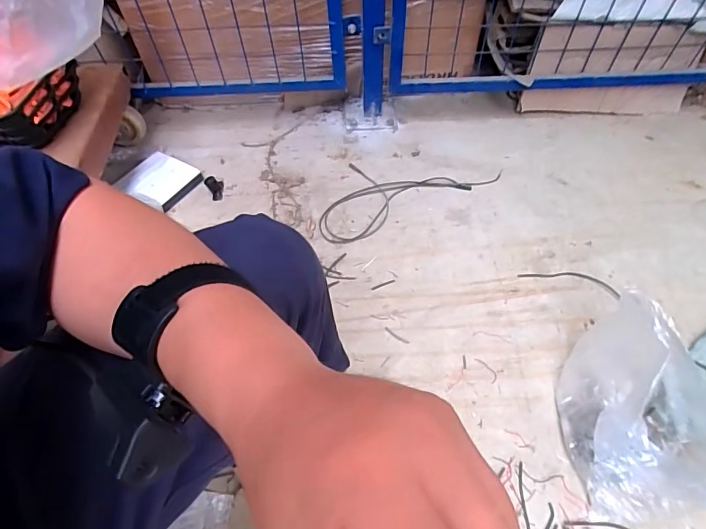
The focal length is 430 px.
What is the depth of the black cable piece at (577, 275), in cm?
86.9
